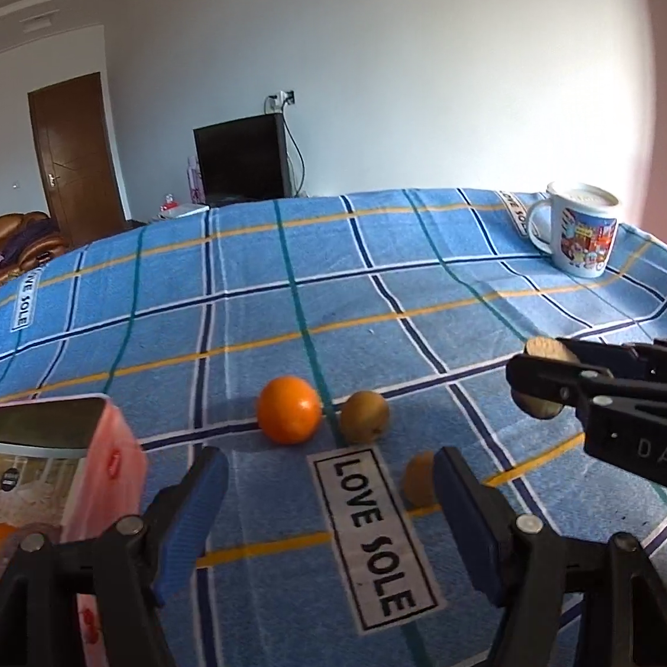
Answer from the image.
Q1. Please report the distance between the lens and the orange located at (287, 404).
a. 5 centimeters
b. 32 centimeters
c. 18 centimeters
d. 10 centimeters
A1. c

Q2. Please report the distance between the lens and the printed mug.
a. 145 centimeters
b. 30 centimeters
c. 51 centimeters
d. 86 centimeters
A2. b

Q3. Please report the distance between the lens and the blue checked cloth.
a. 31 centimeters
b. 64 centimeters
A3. a

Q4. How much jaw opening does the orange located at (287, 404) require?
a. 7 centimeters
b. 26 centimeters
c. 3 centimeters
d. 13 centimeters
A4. c

